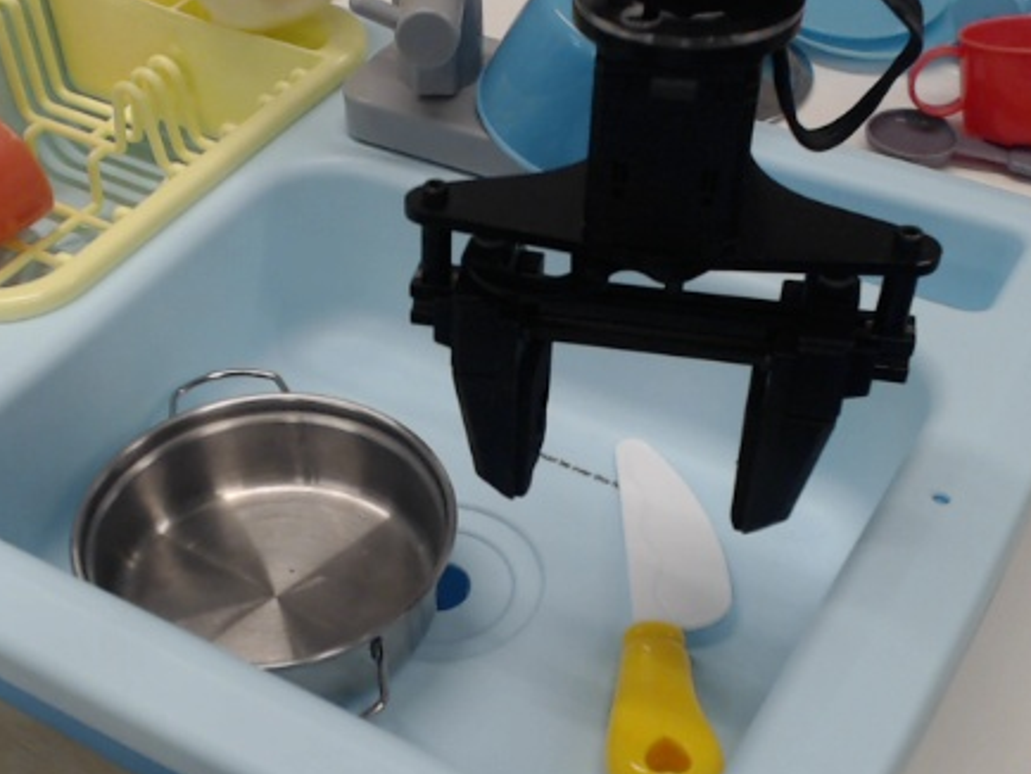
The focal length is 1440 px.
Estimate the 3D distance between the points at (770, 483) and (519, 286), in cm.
6.5
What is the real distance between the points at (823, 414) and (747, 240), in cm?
3.7
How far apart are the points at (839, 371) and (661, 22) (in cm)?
7.6
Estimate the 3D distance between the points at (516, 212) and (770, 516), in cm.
8.3
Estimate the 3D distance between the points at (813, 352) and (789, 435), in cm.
2.0
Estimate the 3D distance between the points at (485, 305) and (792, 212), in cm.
6.2
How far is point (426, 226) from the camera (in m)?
0.289
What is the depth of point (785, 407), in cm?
28.2
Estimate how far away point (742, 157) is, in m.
0.256
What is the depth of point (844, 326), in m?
0.275
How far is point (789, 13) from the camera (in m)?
0.241
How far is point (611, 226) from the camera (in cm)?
26.9
